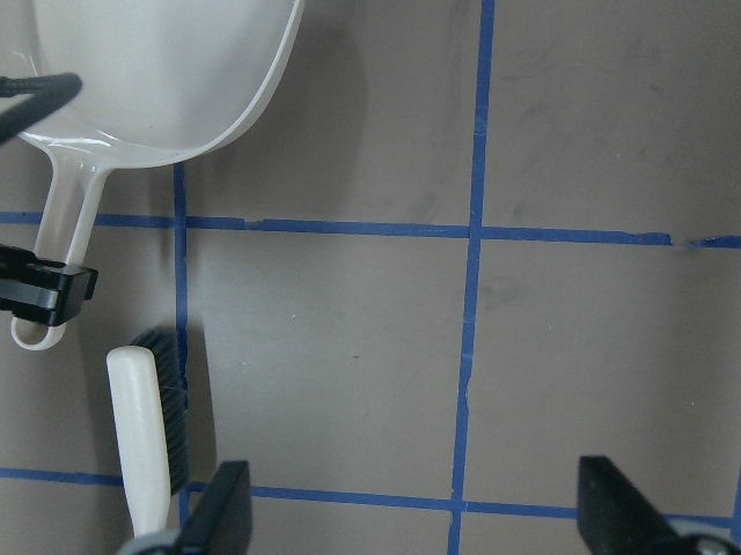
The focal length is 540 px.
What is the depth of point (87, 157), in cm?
35.6
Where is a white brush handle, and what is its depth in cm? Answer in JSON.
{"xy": [132, 370], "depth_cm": 41.0}
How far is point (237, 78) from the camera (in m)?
0.43
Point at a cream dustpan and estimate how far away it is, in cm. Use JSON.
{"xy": [178, 74], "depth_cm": 42.9}
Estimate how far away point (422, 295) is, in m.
0.44
